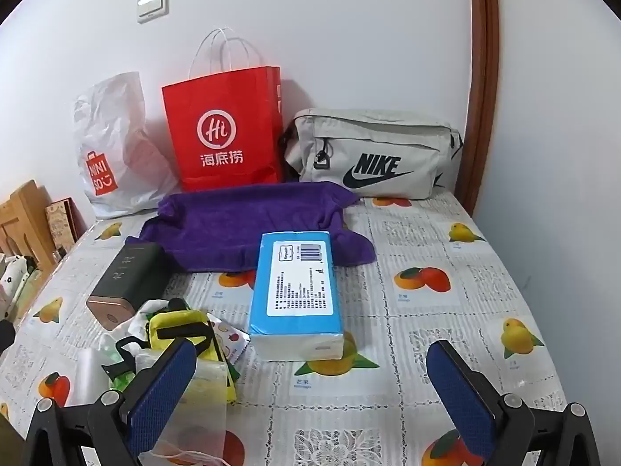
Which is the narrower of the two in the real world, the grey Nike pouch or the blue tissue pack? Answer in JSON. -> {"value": "blue tissue pack"}
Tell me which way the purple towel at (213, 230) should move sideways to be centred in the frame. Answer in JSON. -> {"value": "right"}
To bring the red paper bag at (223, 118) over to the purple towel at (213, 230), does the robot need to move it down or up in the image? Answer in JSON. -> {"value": "down"}
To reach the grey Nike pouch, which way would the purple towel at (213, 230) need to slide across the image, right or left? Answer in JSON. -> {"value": "right"}
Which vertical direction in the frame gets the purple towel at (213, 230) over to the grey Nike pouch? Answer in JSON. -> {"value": "up"}
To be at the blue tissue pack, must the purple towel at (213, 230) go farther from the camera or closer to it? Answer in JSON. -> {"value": "closer"}
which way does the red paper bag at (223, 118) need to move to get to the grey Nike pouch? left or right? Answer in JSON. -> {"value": "right"}
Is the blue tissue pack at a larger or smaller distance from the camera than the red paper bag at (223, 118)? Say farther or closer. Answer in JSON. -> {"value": "closer"}
